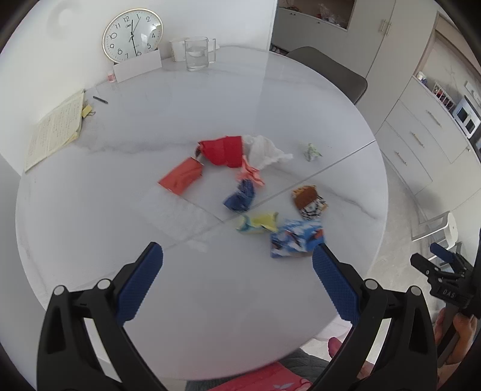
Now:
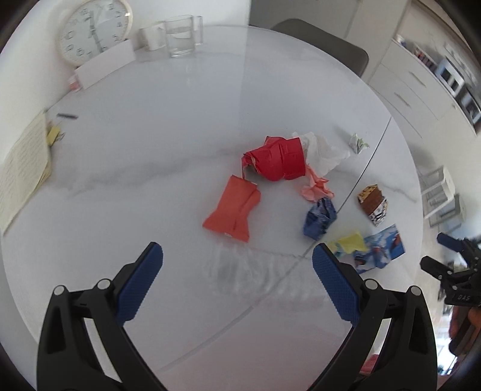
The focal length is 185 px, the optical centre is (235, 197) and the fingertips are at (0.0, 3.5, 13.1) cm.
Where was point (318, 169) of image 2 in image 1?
[259, 164]
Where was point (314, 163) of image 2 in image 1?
[257, 160]
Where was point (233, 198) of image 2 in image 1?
[182, 169]
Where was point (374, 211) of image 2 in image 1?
[305, 207]
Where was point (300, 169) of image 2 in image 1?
[238, 159]
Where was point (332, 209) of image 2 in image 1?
[250, 190]
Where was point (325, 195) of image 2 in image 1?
[251, 180]
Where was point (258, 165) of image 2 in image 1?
[204, 150]
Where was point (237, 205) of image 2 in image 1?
[181, 172]
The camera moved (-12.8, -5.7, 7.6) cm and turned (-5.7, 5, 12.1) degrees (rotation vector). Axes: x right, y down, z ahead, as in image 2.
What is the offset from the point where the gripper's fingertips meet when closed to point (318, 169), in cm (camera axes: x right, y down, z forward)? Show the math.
Same point in image 1: (259, 164)
Lens distortion: too large to triangulate
Depth by eye ~ 25.2 cm
Right of the camera ~ 12.3 cm
Down from the camera ~ -4.2 cm
From the fingertips = (right, down, depth) - fingertips = (12.3, -4.2, 25.2) - (0.0, 3.5, 13.1) = (12.3, -7.7, 12.1) cm
Between the fingers? no
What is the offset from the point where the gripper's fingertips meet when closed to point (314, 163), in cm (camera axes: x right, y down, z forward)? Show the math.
Same point in image 1: (257, 160)
Lens distortion: too large to triangulate
Depth by eye ~ 25.3 cm
Right of the camera ~ 11.8 cm
Down from the camera ~ -5.0 cm
From the fingertips = (right, down, depth) - fingertips = (11.8, -5.0, 25.3) - (0.0, 3.5, 13.1) = (11.8, -8.5, 12.2) cm
Between the fingers? no
